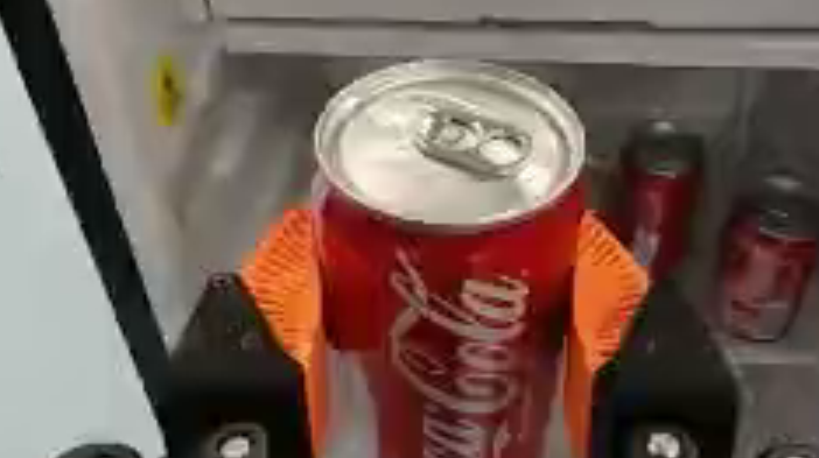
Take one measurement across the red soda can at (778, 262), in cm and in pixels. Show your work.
True size ~ 5.9 cm
Opposite edges: (721, 238), (811, 276)
Size in the image = sqrt((811 - 721)**2 + (276 - 238)**2) = 98 px
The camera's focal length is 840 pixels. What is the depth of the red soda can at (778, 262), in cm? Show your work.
Distance from the camera = focal length * true size / size in the image = 840 * 5.9 / 98 = 50.6 cm
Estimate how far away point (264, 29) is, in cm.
38.8
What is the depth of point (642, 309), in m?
0.160
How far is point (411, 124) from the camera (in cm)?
17.5
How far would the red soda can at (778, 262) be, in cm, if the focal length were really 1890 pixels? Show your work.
Distance from the camera = focal length * true size / size in the image = 1890 * 5.9 / 98 = 113.8 cm
